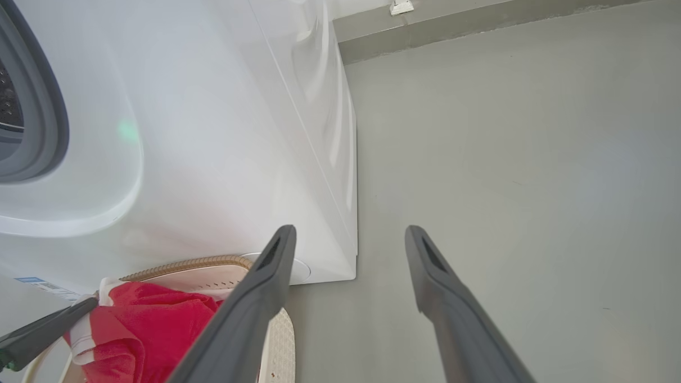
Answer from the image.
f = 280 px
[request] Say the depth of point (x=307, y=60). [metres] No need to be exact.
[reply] 0.31 metres.
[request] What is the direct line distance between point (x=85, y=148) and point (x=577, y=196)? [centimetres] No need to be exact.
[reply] 59 centimetres.
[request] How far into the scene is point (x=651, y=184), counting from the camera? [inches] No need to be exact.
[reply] 15 inches.
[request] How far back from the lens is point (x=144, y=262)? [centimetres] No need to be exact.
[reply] 35 centimetres.
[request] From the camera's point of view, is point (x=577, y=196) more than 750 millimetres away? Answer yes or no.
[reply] No.
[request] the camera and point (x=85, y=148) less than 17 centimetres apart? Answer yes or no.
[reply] No.
